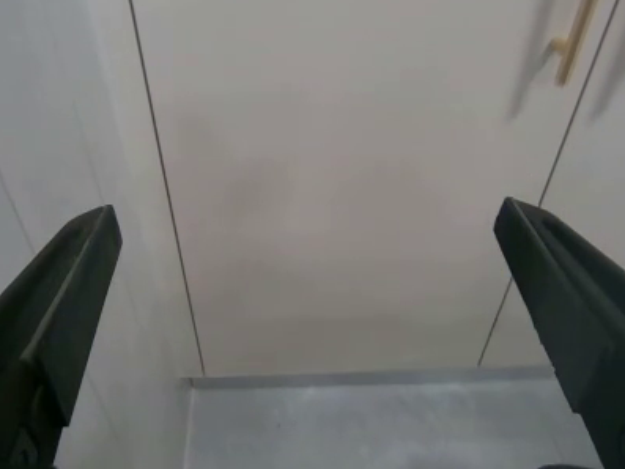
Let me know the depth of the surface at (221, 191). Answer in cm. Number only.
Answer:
52.1
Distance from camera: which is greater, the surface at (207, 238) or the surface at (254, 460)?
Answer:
surface at (254, 460)
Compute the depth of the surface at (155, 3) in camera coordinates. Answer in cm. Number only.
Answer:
39.3
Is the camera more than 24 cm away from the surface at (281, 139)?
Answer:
Yes
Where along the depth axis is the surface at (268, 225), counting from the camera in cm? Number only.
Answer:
55.9
